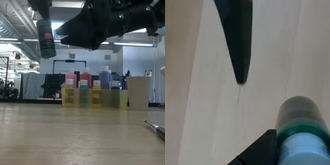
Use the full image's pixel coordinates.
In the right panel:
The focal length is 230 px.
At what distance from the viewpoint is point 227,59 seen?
33.0 centimetres

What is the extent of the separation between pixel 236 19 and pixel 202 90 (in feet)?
0.738

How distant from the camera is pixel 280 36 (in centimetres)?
31.3

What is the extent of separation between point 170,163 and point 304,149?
303 mm

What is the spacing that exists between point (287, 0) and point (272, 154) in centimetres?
27.6

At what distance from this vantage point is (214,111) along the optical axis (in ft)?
1.077

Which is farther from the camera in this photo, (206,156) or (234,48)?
(206,156)

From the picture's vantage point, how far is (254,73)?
0.318 m

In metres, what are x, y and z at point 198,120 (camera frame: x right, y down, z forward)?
(-0.070, 0.055, 0.334)

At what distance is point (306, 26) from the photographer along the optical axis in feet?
0.999

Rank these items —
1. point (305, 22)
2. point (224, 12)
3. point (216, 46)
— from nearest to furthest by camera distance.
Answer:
point (224, 12) → point (305, 22) → point (216, 46)

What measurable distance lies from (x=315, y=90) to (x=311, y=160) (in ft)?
0.734

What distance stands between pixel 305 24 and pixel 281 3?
0.045 metres

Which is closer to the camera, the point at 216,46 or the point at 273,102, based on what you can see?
the point at 273,102

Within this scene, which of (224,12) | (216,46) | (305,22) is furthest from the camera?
(216,46)

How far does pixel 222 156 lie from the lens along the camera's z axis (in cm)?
32.0

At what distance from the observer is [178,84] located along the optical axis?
0.346 metres

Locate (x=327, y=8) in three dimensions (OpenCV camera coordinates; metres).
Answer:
(0.109, -0.100, 0.299)

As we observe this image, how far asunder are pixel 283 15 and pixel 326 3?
0.061 meters

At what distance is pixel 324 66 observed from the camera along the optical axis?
29.4 cm

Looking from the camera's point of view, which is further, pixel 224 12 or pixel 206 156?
pixel 206 156

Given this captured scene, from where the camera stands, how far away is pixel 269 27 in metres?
0.318

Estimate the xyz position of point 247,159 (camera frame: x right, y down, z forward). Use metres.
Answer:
(0.000, 0.025, 0.072)
